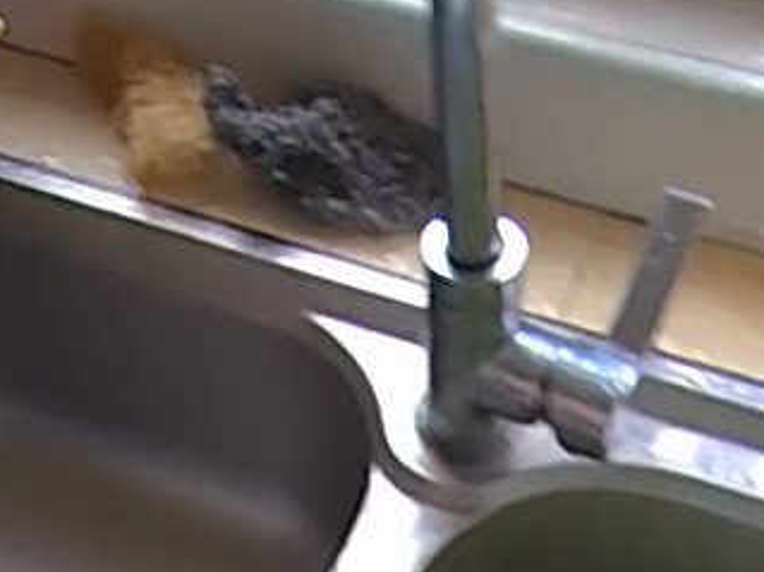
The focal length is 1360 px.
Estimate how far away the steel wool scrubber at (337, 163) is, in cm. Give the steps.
Opposite edges: (215, 139), (440, 174)
Real size ≈ 11.8 cm
Size in the image = √((440 - 215)² + (174 - 139)²) = 228 px
Distance = focal length · real size / size in the image = 1360 · 11.8 / 228 = 70.4 cm
